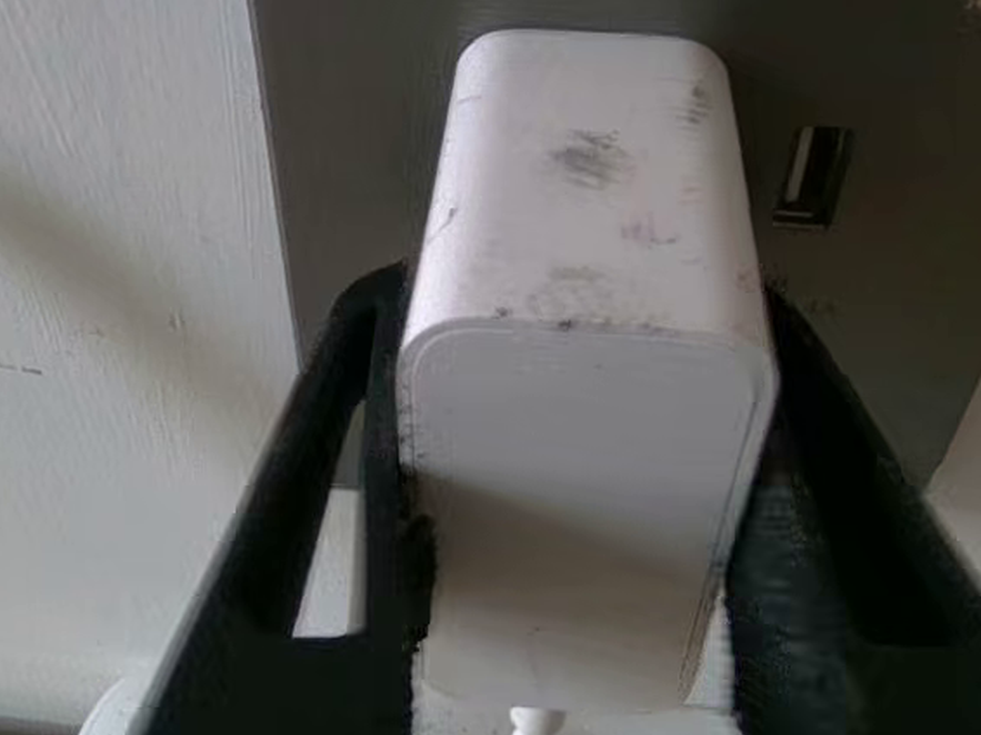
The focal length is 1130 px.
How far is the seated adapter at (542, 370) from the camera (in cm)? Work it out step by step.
True span ≈ 3.1 cm
Edges: (397, 362), (778, 383)
Apparent span = √((778 - 397)² + (383 - 362)²) = 382 px
Depth = focal length × true span / apparent span = 1130 × 3.1 / 382 = 9.2 cm
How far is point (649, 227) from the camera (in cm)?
9.9
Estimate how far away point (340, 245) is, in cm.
14.6
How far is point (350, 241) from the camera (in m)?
0.145
